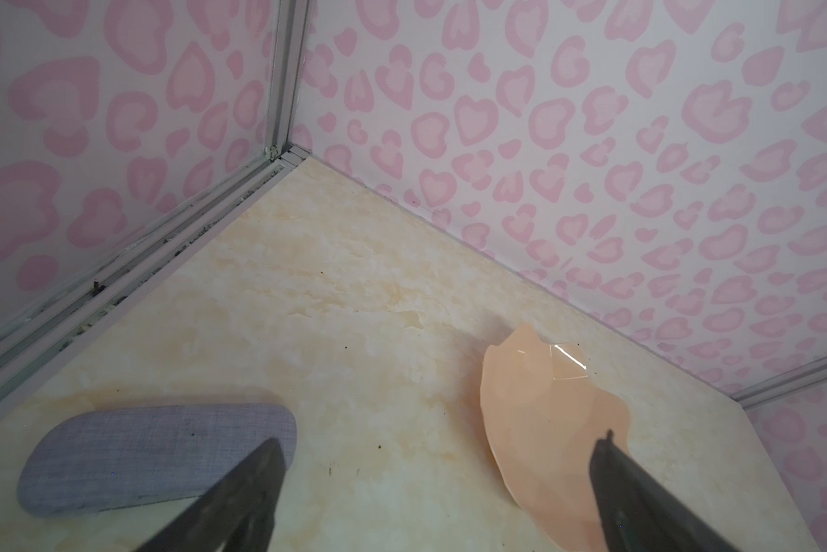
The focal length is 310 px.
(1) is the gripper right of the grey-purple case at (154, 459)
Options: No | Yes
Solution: Yes
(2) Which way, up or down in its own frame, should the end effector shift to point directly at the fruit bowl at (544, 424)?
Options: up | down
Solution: down
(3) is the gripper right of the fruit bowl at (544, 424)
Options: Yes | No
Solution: No
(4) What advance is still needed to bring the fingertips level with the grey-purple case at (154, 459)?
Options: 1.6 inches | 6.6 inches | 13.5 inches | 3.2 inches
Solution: 3.2 inches
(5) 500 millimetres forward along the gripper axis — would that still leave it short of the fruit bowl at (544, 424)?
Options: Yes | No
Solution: No
